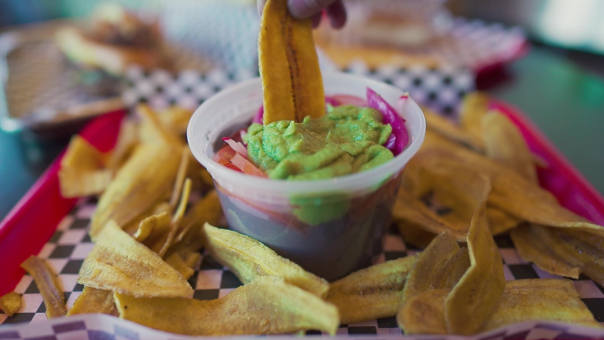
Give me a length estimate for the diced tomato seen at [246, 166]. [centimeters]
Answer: 1.9 centimeters.
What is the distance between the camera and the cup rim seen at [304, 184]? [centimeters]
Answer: 19.5 centimeters.
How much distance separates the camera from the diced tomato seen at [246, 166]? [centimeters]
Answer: 22.2 centimeters.
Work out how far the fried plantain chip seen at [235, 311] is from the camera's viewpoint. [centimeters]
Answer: 21.8 centimeters.
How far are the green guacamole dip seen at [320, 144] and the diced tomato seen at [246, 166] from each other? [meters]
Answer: 0.039 meters.
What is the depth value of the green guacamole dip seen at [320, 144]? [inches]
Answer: 8.9 inches.
